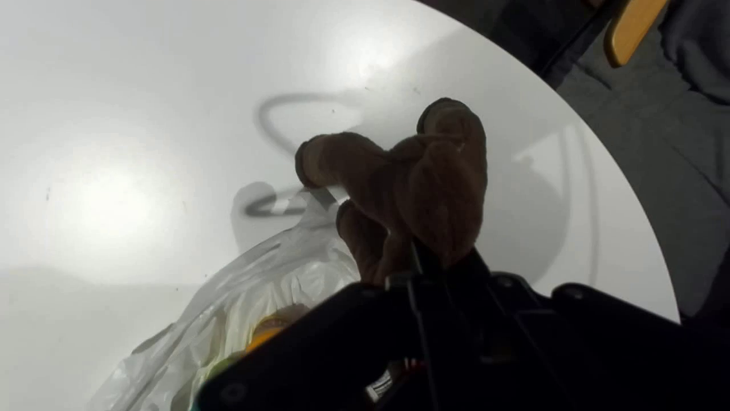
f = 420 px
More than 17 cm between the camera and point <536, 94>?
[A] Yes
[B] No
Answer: A
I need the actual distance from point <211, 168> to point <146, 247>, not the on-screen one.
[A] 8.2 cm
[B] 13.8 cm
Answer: A
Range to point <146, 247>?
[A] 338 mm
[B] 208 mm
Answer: A
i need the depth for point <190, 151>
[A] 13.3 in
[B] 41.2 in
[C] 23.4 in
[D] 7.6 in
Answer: A
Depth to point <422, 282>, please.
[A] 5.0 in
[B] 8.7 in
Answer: A
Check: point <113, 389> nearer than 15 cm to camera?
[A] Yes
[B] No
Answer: B
